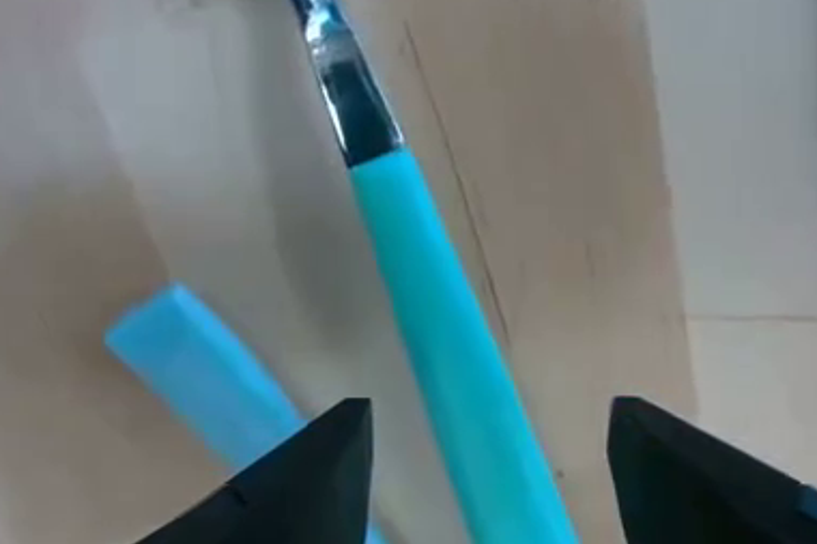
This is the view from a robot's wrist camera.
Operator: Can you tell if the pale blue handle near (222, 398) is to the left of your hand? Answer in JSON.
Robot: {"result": true}
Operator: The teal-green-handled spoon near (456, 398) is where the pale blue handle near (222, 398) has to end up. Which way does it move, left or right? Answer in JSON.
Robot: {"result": "right"}
